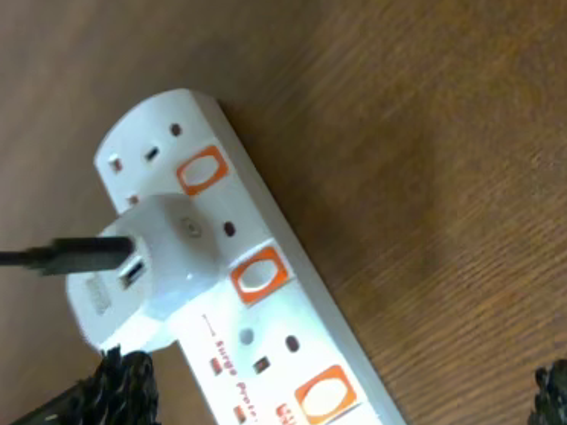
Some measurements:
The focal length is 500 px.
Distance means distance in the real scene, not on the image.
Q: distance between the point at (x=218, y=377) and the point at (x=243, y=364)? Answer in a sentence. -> The vector from the point at (x=218, y=377) to the point at (x=243, y=364) has a length of 1.5 centimeters.
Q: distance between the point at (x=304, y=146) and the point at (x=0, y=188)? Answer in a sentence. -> The vector from the point at (x=304, y=146) to the point at (x=0, y=188) has a length of 24.0 centimeters.
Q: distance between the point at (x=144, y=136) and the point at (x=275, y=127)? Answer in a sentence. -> The vector from the point at (x=144, y=136) to the point at (x=275, y=127) has a length of 6.2 centimeters.
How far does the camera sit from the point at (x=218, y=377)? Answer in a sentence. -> Measured from the camera, the point at (x=218, y=377) is 21.7 centimeters away.
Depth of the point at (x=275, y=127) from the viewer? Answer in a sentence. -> In camera coordinates, the point at (x=275, y=127) has a depth of 23.7 centimeters.
